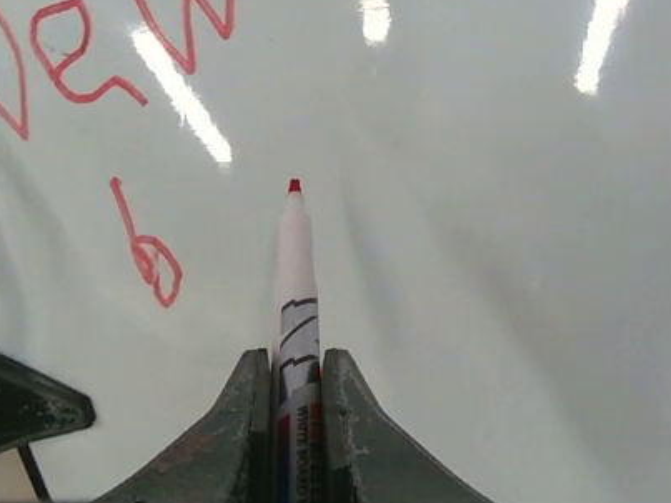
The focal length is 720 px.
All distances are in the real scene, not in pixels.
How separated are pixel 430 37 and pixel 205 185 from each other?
0.082 metres

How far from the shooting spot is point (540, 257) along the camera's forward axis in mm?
222

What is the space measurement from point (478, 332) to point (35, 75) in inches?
6.39

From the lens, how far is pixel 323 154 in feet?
0.718

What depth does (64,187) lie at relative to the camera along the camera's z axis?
23.6 cm

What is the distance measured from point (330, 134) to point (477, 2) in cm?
5.5

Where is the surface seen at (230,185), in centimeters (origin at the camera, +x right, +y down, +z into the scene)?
(-3.3, -2.1, 22.7)

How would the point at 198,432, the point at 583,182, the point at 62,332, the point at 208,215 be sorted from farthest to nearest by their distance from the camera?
the point at 62,332 > the point at 208,215 > the point at 583,182 > the point at 198,432

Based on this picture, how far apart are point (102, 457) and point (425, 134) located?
175 millimetres

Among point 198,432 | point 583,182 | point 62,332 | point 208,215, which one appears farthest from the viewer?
point 62,332

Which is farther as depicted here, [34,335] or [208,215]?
[34,335]

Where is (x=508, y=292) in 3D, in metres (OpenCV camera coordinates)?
(0.054, 0.013, 0.228)

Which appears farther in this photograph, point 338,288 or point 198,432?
point 338,288

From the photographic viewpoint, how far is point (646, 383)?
235 millimetres

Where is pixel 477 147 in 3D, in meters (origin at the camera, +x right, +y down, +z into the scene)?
(0.041, -0.030, 0.211)

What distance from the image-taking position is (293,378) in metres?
0.121

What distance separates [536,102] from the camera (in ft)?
0.669

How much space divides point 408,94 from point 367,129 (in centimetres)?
1.6

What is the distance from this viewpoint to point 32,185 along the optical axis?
238mm

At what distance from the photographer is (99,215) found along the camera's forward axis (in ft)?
0.783

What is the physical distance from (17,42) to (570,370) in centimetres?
20.4

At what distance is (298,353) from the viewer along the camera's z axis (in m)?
0.133

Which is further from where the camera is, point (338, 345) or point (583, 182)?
point (338, 345)
